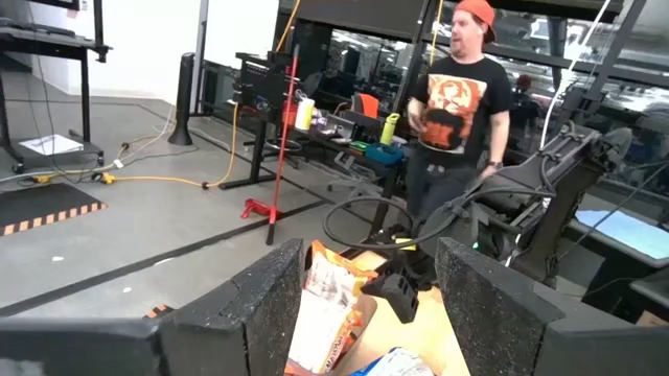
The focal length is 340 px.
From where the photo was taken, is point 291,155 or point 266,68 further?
point 291,155

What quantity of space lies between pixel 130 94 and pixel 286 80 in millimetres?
2839

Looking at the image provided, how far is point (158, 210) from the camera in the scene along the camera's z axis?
93.37 inches

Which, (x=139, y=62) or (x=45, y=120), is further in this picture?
(x=139, y=62)

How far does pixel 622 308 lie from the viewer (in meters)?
0.995

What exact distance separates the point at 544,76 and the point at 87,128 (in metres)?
4.050

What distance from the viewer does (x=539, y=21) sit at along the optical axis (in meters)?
3.014

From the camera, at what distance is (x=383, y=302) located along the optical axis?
70.5 centimetres

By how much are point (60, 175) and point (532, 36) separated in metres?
4.071

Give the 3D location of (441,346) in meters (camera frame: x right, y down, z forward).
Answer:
(0.193, 0.287, 0.623)

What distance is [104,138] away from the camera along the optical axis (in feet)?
10.647

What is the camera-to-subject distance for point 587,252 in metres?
1.050

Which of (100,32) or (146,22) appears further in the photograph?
(146,22)

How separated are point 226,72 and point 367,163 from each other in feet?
8.092

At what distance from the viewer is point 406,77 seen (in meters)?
3.419

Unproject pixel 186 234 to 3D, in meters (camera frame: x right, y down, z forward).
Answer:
(-0.989, 0.282, 2.205)

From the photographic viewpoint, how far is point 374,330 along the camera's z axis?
61.8 cm

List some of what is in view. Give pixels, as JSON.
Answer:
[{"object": "black shirt", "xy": [459, 104]}]
